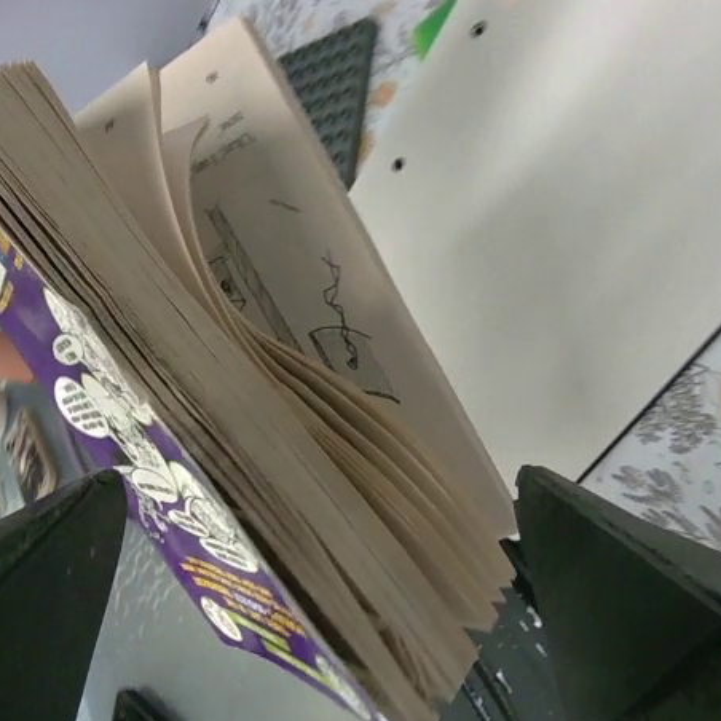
### In this wrist camera shot, should the thick tan book at pixel (x=165, y=200) be moved to the right or to the left to line up with the gripper?
right

### Can you tell me if the dark grey studded baseplate at pixel (x=329, y=64) is right or left of the thick tan book at pixel (x=165, y=200) in this shot?
right

### to bring the dark grey studded baseplate at pixel (x=329, y=64) to the thick tan book at pixel (x=165, y=200), closer to camera or farther from camera?
closer

### Image-space vertical direction needed to move the dark grey studded baseplate at pixel (x=329, y=64) onto the thick tan book at pixel (x=165, y=200): up or down?
down

